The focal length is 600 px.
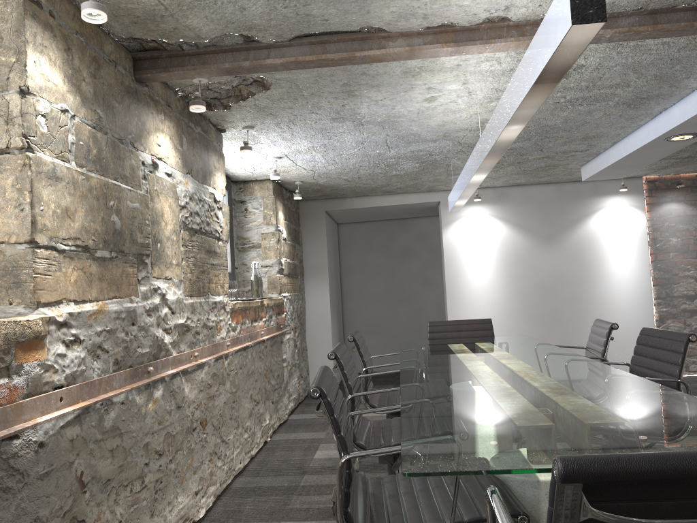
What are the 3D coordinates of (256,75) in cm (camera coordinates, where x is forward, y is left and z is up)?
(290, 44, 89)

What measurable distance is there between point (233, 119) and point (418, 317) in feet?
16.3

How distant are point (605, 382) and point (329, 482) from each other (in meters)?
1.85

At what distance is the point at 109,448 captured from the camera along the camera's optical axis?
2.14 m

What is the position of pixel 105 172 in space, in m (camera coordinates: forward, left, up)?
(2.25, 0.90, 0.33)

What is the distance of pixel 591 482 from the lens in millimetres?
866

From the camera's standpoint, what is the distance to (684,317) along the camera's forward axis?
18.9 feet

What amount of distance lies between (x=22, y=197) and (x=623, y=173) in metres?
5.08

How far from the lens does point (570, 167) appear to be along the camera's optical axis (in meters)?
5.71

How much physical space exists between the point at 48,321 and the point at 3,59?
31.0 inches

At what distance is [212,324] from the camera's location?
3.34 meters

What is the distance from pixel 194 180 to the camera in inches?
128

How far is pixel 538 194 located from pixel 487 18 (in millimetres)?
4450

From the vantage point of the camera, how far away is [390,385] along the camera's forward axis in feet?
22.5

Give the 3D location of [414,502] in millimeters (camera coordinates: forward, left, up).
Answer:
(1840, -200, -736)

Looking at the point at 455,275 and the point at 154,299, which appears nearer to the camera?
the point at 154,299

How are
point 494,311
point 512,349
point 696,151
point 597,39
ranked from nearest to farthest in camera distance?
point 597,39 → point 512,349 → point 696,151 → point 494,311

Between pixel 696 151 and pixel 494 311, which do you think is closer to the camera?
pixel 696 151

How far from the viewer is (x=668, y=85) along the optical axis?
11.2ft

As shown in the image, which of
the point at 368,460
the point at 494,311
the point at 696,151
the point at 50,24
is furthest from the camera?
the point at 494,311

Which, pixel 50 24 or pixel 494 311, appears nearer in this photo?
pixel 50 24

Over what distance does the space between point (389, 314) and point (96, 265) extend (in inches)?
241

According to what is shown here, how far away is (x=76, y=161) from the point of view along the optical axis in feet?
6.74
